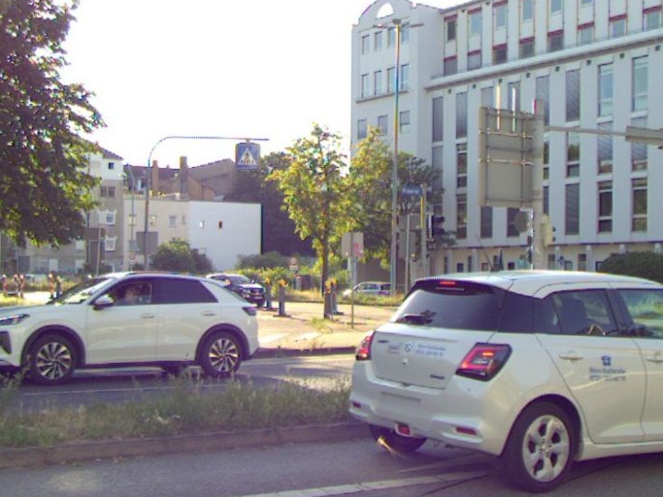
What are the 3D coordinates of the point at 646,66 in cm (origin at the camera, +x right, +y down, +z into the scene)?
(1896, -1059, 6014)

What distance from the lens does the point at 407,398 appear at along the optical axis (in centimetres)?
692

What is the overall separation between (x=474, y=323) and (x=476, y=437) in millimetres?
764

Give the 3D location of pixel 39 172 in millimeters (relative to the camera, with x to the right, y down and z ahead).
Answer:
(-12393, -3097, 39552)

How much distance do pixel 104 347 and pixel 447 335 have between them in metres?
7.36

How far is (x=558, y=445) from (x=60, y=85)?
123 ft

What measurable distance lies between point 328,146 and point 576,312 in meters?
47.6

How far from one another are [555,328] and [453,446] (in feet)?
4.70

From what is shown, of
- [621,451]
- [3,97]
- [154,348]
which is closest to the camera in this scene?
[621,451]

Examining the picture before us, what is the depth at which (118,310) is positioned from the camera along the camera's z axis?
43.3 feet

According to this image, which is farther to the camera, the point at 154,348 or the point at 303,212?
the point at 303,212

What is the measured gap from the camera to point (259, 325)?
48.2 ft

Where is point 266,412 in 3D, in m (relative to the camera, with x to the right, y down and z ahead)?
(-0.58, 1.37, 8.30)

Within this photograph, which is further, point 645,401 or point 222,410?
point 222,410

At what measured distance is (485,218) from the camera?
227 ft

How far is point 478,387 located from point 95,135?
39.1m

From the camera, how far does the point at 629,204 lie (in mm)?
67803

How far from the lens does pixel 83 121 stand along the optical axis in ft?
135

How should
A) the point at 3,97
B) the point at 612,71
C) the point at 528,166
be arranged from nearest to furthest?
the point at 528,166 < the point at 3,97 < the point at 612,71

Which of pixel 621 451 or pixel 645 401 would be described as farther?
pixel 621 451

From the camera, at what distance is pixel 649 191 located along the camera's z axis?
59741 millimetres

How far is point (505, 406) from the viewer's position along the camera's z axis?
21.3 feet

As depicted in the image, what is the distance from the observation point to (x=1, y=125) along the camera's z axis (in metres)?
37.2
